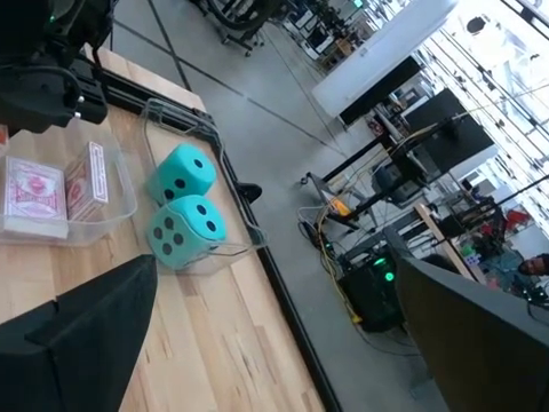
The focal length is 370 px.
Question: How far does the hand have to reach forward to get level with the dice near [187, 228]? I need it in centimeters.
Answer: 35.7 cm

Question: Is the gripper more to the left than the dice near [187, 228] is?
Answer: No

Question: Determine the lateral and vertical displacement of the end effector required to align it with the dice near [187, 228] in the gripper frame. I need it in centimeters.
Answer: Left: 8.5 cm, down: 14.2 cm

